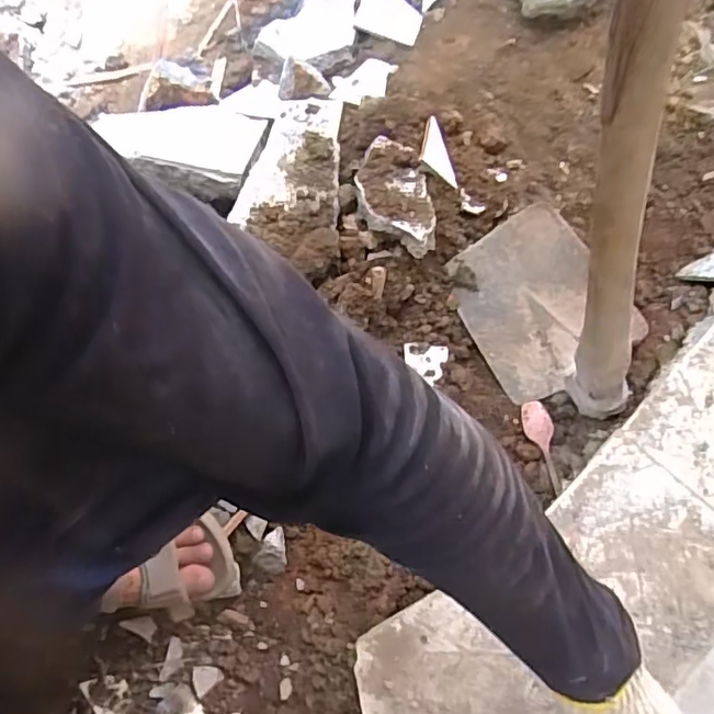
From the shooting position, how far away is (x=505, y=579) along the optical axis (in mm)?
311

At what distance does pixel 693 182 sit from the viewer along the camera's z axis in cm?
86.4

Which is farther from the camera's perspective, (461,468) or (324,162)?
(324,162)

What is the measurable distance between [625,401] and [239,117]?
2.016 feet

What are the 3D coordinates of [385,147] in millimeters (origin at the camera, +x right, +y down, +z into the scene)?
(30, -247, 748)

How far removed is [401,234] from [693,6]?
2.082ft

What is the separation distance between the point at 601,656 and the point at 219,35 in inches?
37.81

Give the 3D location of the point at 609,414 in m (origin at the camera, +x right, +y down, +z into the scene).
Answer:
(0.282, 0.067, 0.722)

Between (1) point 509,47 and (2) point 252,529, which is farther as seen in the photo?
(1) point 509,47

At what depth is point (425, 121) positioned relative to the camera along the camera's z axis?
2.595 ft

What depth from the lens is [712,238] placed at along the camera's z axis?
0.83 metres

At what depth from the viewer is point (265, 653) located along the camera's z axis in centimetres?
66.1

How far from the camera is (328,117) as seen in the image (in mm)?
832

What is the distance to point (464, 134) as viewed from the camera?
85.5 cm

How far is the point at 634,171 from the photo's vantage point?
410 mm

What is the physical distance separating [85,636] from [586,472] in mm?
556

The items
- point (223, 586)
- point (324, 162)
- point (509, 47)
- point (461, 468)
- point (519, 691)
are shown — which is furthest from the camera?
point (509, 47)

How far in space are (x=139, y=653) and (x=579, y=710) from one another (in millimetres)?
467

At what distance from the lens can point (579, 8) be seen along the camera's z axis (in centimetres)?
91.1

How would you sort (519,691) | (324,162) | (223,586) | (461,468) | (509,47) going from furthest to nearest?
(509,47) > (324,162) > (223,586) > (519,691) > (461,468)

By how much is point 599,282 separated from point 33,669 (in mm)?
656

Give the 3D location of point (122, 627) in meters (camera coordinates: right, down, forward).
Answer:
(-0.257, 0.297, 0.630)

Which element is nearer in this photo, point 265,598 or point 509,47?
point 265,598
